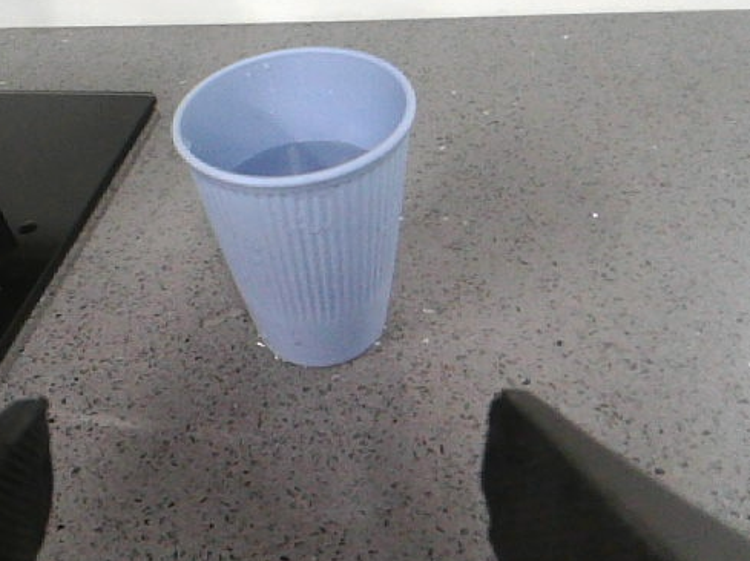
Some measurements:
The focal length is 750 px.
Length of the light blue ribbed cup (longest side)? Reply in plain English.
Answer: In real life, the light blue ribbed cup is about 11.5 centimeters long.
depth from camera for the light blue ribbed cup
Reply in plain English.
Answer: The distance between the lens and the light blue ribbed cup is 28.0 centimeters.
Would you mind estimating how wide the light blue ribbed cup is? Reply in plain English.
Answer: A grasp on the light blue ribbed cup requires a jaw opening of about 7.0 centimeters.
